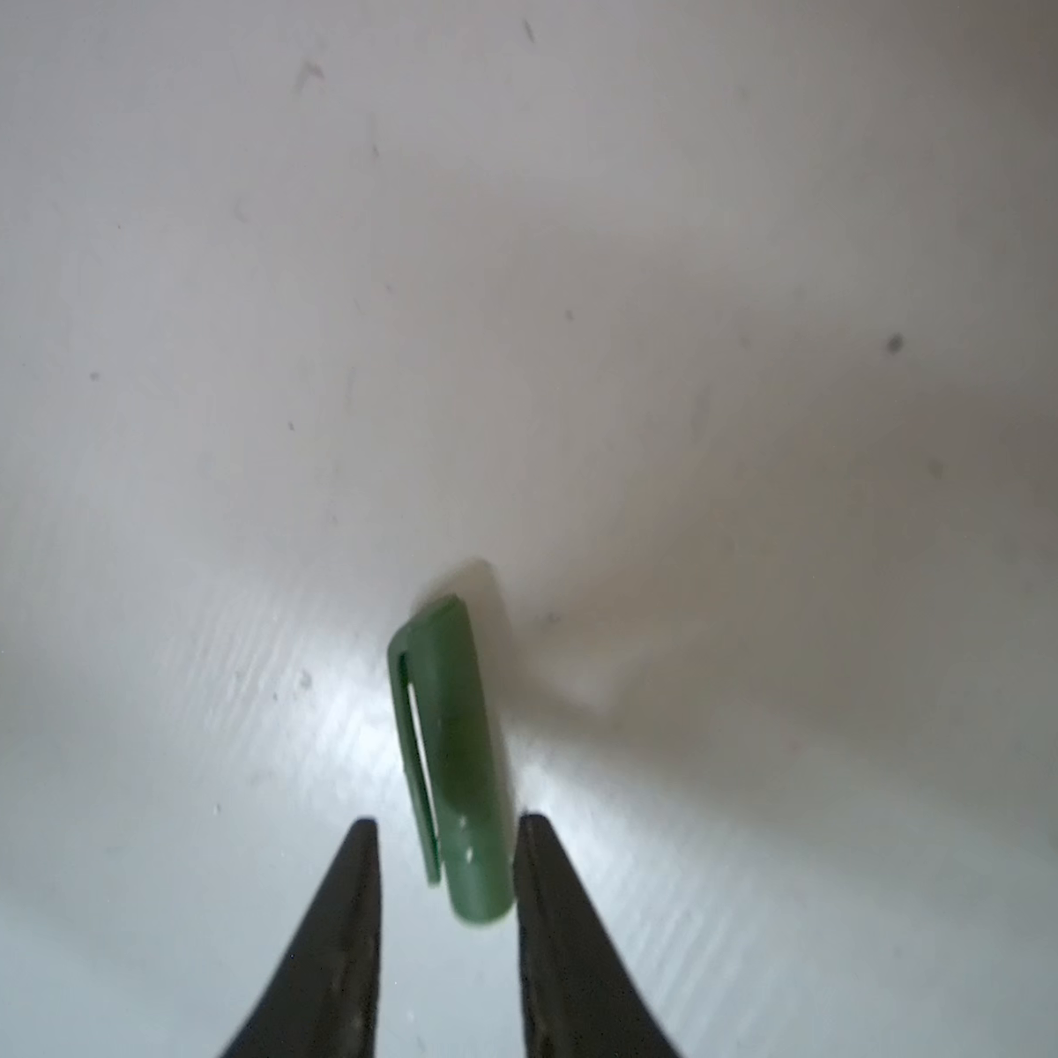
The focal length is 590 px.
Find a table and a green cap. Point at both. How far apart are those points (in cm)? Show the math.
Table: pixel (40, 274), depth ≈ 12.5 cm
Green cap: pixel (452, 733), depth ≈ 11.4 cm
Difference in the image plane ≈ 12.3 cm
Depth difference = 12.5 - 11.4 = 1.1 cm
Distance = √(difference in the image plane² + depth difference²) = √(12.3² + 1.1²) = 12.3 cm
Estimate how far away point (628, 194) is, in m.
0.103
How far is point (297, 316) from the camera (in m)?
0.115
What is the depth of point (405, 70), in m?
0.107
